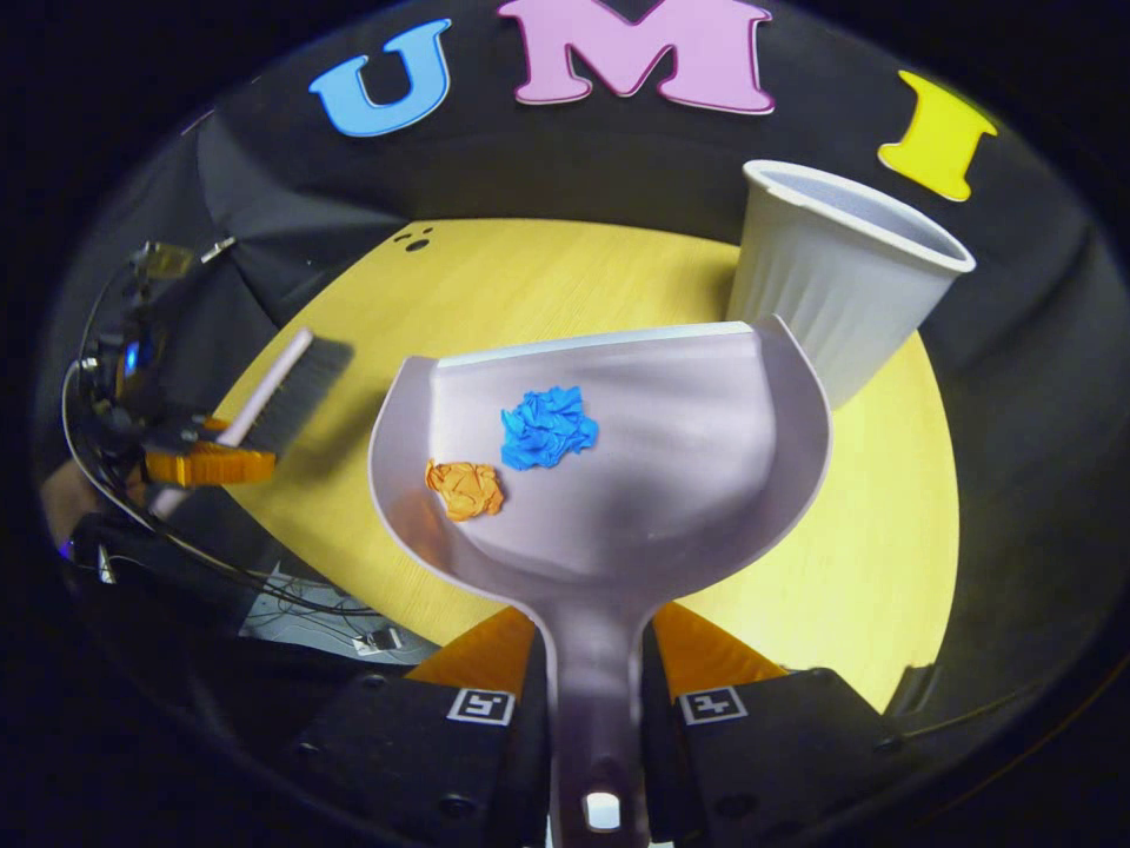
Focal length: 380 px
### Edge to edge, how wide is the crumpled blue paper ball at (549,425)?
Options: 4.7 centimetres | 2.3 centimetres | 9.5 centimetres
4.7 centimetres

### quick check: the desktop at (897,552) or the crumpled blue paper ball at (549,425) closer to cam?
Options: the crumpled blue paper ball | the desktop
the crumpled blue paper ball

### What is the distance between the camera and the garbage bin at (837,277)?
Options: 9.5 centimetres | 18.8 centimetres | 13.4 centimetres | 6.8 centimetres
18.8 centimetres

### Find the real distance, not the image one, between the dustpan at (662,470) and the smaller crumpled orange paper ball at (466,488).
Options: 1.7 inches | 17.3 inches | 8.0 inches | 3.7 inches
3.7 inches

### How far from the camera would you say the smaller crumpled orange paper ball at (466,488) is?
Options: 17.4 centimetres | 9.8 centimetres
17.4 centimetres

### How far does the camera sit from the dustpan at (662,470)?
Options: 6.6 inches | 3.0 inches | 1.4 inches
6.6 inches

